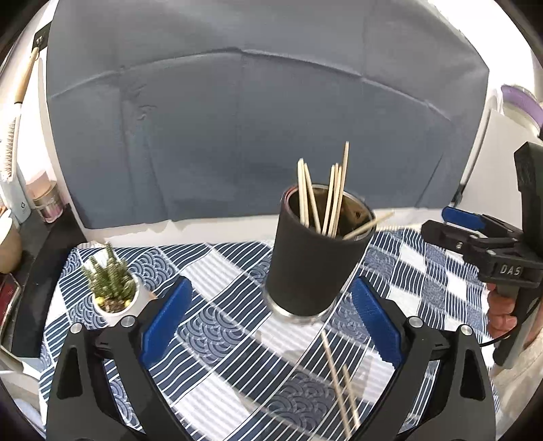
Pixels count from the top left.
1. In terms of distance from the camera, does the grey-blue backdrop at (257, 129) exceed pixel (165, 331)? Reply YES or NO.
YES
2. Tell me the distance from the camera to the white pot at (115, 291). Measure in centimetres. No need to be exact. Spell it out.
eighteen centimetres
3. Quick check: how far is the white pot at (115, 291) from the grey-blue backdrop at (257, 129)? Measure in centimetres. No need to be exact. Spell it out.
thirty-one centimetres
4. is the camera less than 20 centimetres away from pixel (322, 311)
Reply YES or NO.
NO
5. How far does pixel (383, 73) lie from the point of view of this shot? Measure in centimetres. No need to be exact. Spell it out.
twenty-eight centimetres
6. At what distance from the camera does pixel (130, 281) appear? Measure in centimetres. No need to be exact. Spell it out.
nineteen centimetres
